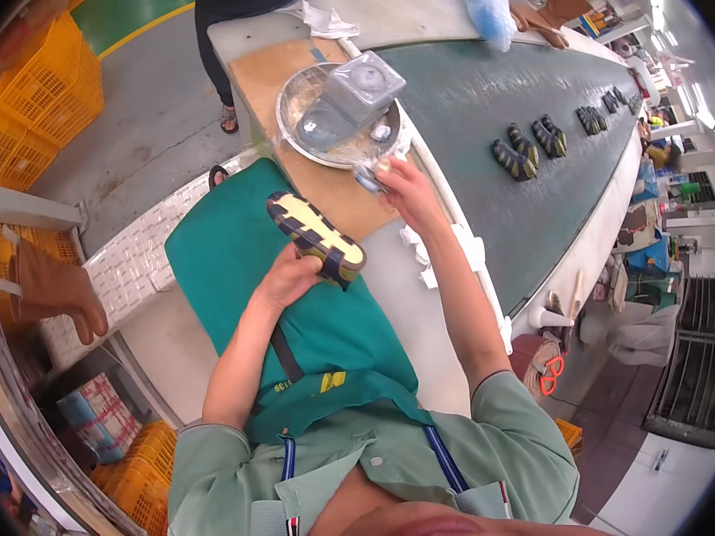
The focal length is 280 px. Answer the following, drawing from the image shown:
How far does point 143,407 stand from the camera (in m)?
0.89

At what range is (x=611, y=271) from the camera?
1.36 meters

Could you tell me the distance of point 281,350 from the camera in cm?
40.3

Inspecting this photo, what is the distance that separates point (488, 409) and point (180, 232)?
65.7cm

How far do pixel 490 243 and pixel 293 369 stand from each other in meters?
0.58

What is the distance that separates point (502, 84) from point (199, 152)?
51.41 inches

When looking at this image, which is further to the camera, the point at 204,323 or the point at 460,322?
the point at 204,323

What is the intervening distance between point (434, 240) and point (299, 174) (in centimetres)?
25.9

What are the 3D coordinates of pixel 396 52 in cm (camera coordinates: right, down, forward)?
(11.0, -57.5, 55.9)

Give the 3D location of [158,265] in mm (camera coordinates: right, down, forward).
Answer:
(-658, -7, 734)

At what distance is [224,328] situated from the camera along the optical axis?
517 millimetres

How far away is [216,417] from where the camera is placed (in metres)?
0.31

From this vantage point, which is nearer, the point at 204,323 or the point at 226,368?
the point at 226,368

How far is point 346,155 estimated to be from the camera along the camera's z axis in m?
0.47

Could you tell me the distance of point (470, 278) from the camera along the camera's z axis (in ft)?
1.27

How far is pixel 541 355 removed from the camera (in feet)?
1.87

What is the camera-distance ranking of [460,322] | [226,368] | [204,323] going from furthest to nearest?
[204,323] > [460,322] > [226,368]

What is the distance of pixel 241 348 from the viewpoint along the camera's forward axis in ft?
1.18

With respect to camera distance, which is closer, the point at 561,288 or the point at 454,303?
the point at 454,303

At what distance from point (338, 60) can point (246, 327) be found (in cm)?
55.7

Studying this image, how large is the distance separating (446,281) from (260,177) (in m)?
0.40

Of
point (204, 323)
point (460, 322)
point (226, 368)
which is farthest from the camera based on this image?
point (204, 323)

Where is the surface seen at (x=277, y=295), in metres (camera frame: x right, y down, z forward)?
(-0.112, 0.039, 0.376)
